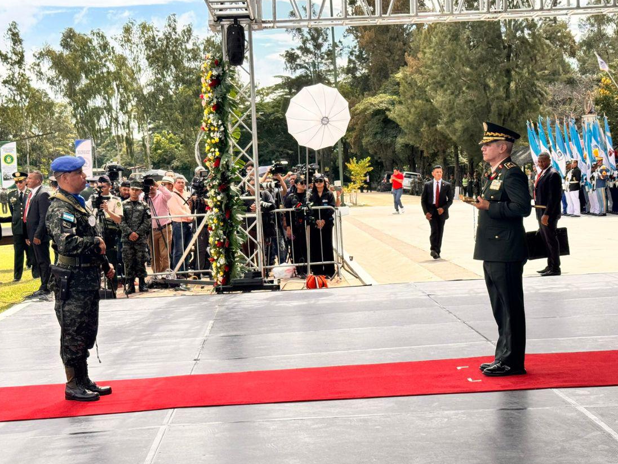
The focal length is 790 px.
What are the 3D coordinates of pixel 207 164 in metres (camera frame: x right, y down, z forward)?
(-1.58, -1.05, 12.34)

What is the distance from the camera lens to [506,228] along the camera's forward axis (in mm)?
6291

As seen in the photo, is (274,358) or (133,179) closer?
(274,358)

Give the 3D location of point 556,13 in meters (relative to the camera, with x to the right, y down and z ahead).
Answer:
(4.47, -3.93, 14.33)

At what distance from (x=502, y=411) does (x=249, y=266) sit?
8.85m

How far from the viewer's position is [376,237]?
21474mm

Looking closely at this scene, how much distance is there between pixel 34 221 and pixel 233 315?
13.9ft

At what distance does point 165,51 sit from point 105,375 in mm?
58527

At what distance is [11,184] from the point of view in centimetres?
3223

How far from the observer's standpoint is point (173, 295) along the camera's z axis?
12399mm

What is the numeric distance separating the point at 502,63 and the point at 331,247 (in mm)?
35636

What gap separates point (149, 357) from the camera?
25.6 ft

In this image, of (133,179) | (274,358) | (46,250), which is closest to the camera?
(274,358)

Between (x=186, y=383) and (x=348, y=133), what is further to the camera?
(x=348, y=133)

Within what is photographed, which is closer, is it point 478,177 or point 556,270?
point 556,270

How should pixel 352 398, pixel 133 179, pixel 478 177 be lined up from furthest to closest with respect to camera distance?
pixel 478 177 → pixel 133 179 → pixel 352 398

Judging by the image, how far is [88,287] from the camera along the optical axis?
6253mm

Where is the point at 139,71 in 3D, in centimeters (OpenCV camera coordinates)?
(-1354, -1281, 6351)

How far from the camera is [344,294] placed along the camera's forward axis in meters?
11.5

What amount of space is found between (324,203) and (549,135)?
713 inches

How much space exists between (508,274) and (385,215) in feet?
81.5

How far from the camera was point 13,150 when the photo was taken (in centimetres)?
2927

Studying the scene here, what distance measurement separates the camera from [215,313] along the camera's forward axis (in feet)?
34.0
